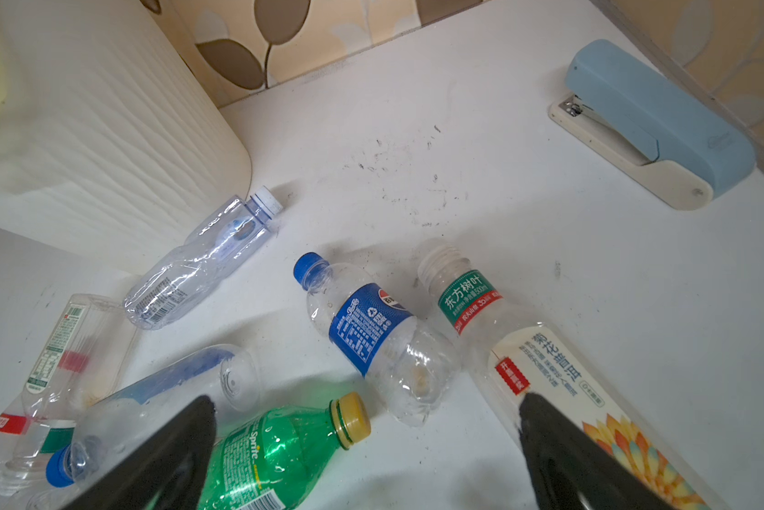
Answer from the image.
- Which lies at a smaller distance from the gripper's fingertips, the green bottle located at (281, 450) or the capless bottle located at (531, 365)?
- The capless bottle
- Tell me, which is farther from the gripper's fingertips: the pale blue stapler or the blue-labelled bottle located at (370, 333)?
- The pale blue stapler
